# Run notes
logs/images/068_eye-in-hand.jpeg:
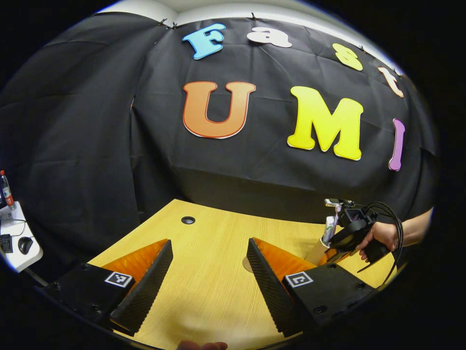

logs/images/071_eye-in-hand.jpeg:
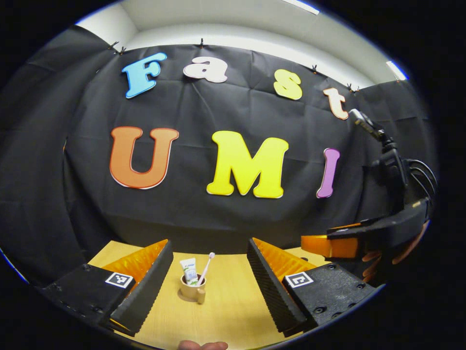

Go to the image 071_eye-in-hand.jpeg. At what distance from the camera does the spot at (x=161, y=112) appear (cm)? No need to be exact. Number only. 60
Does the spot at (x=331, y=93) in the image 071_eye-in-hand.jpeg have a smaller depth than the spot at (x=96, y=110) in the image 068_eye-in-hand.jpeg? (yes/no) no
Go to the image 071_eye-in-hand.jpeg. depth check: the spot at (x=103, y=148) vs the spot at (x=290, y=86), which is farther spot at (x=290, y=86)
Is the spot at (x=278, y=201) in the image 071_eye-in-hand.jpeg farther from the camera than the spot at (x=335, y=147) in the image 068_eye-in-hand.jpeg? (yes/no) yes
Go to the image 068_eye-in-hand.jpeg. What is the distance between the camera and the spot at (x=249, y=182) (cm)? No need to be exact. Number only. 65
